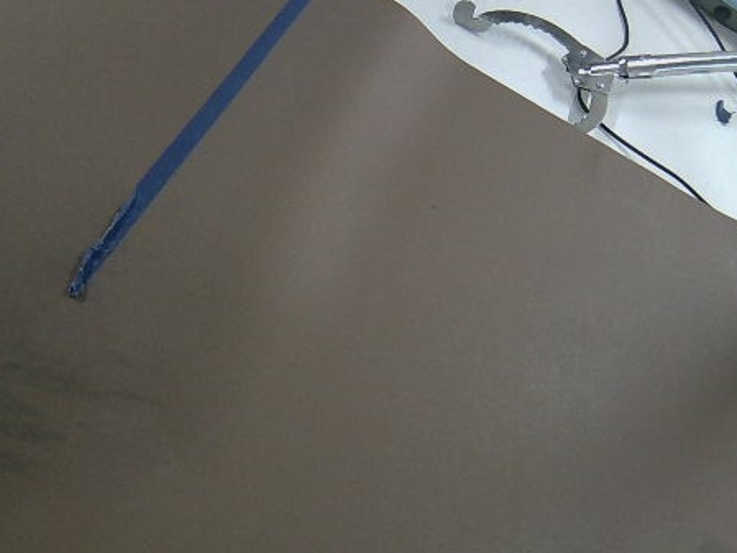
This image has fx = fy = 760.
What's the difference between how far the spot at [603, 287] is and how far the spot at [524, 422] is from the camera, in meters?
Answer:
0.059 m
which of the spot at [145, 71] and the spot at [250, 427] does the camera see from farther away
Answer:
the spot at [145, 71]
What depth does the camera see the spot at [425, 207] at, in meters?
Answer:
0.399 m
